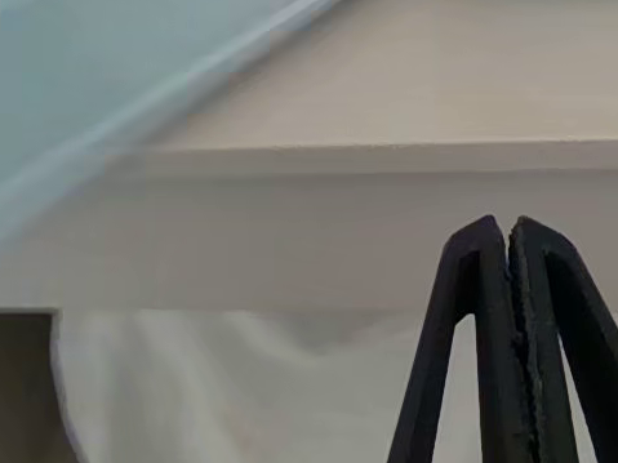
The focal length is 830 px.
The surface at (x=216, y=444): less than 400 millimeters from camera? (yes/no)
no
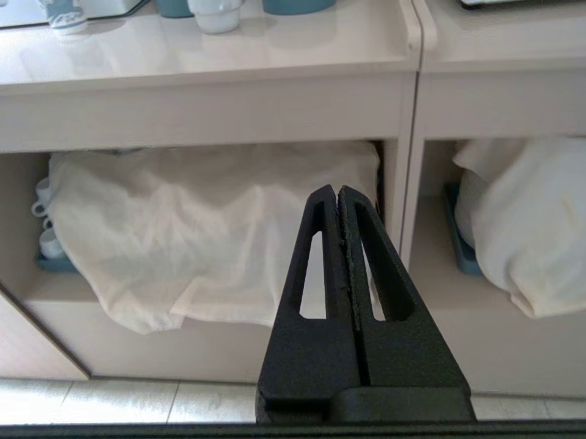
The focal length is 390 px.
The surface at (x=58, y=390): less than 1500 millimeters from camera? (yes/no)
yes
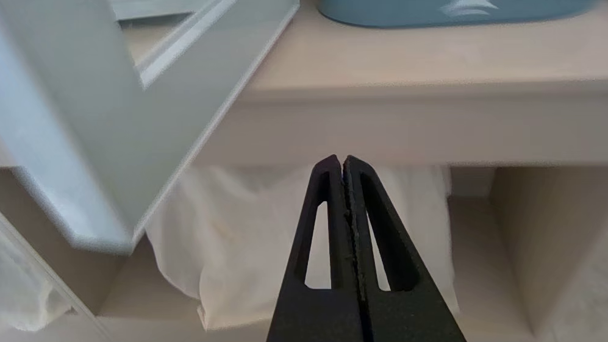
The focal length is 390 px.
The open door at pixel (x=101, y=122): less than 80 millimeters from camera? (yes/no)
no
